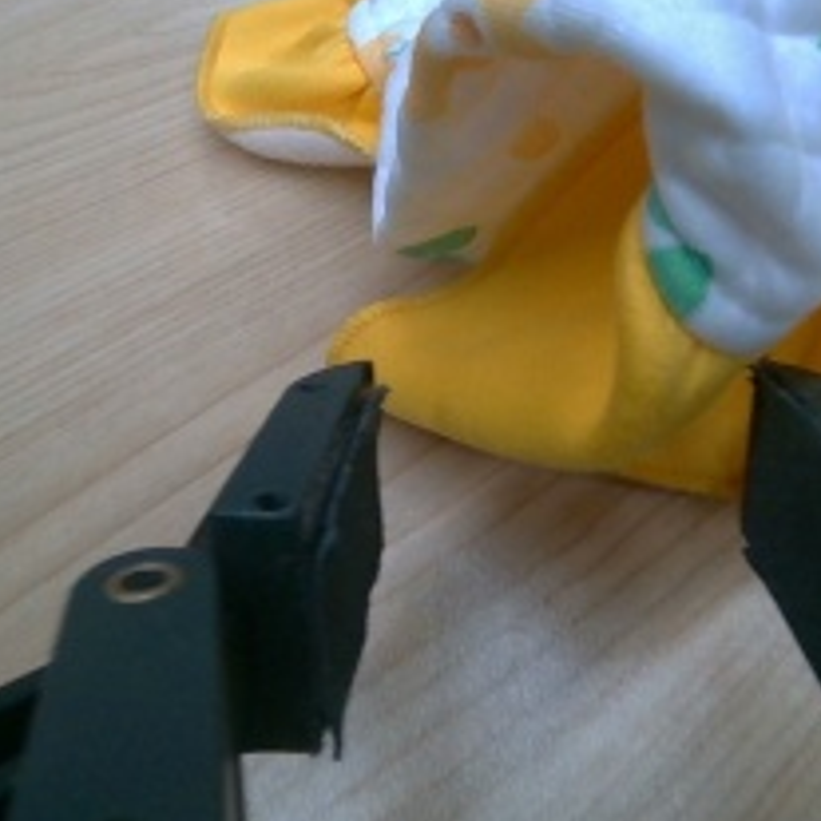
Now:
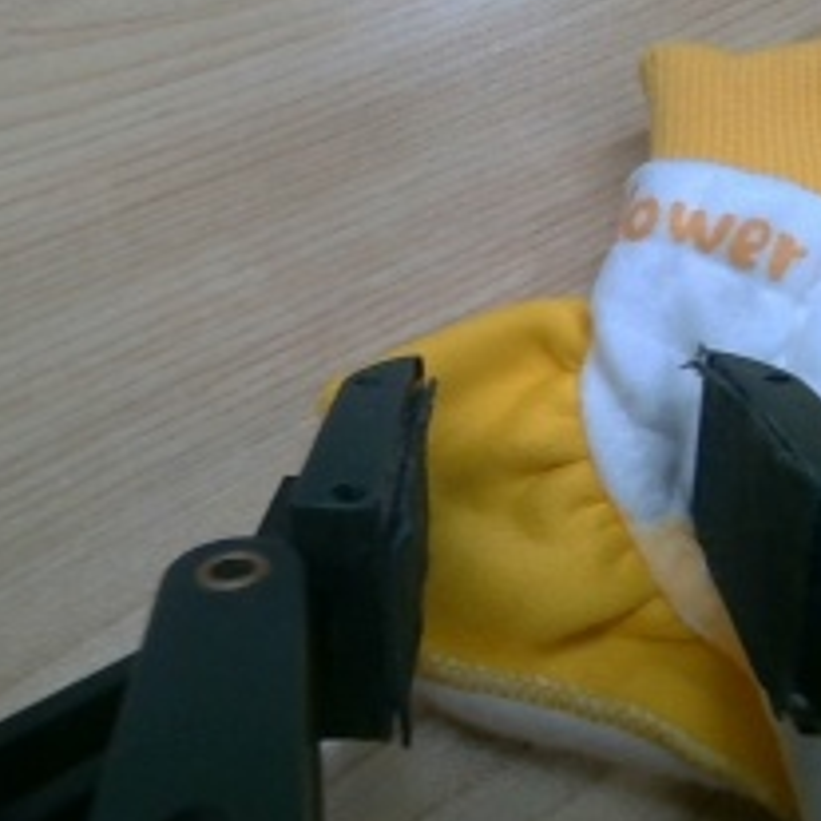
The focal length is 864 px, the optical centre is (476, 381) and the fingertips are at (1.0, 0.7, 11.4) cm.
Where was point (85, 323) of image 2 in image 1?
[117, 258]
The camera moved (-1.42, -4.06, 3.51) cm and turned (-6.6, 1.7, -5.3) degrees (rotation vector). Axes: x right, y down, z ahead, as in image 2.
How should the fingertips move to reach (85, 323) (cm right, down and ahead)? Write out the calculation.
In image 1: (117, 258)
Lens distortion: small
With the camera's turn undone = (117, 258) rotated by (6.6, -1.7, 5.3) degrees = (95, 117)
Shift in y = 117 - 323 = -206 px
Pixels from centre = 117 - 381 = -264 px
Depth = (focal length * move down - pixels from centre * move ahead) / shift = (864 * (-4.06) - (-264) * 3.51) / (-206) = (-3507.84 - (-926.64)) / (-206) = -2581.2 / (-206) = 12.5 cm
Right of the camera = (x - centre x) * depth / focal length = (85 - 476) * 12.5 / 864 = -5.7 cm
Down from the camera = (y - centre y) * depth / focal length = (323 - 381) * 12.5 / 864 = -0.8 cm
From the fingertips = (right, down, depth) - fingertips = (-5.7, -0.8, 12.5) - (1.0, 0.7, 11.4) = (-6.7, -1.5, 1.1) cm
Would closing now pinch that exact spot? no
